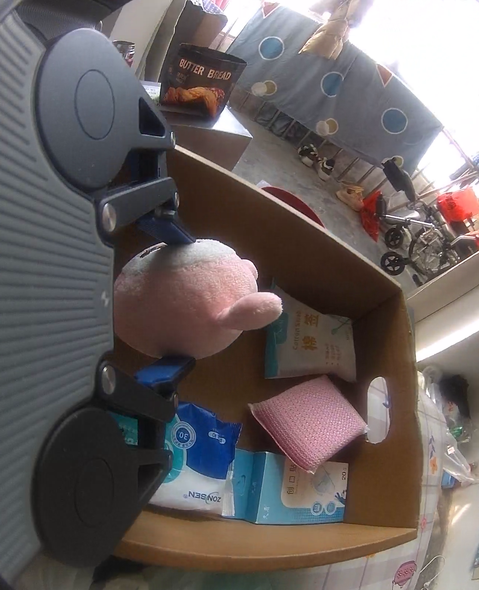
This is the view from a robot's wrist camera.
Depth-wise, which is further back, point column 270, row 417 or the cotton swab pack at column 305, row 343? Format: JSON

{"estimate": "cotton swab pack at column 305, row 343"}

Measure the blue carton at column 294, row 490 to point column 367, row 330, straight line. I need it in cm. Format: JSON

{"estimate_cm": 22.2}

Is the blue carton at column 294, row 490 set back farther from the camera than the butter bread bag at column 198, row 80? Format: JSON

{"estimate": false}

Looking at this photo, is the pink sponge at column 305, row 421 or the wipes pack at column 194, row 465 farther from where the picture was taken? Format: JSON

{"estimate": "pink sponge"}

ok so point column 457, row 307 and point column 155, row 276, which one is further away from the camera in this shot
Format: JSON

{"estimate": "point column 457, row 307"}

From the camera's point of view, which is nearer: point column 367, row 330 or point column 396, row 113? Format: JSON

{"estimate": "point column 367, row 330"}

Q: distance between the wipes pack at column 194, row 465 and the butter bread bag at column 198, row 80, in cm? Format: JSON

{"estimate_cm": 87.1}

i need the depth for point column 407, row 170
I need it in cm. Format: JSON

{"estimate_cm": 187.0}

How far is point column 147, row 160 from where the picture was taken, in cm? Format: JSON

{"estimate_cm": 7.6}

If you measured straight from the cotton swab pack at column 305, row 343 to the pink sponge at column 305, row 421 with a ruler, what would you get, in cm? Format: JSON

{"estimate_cm": 8.9}

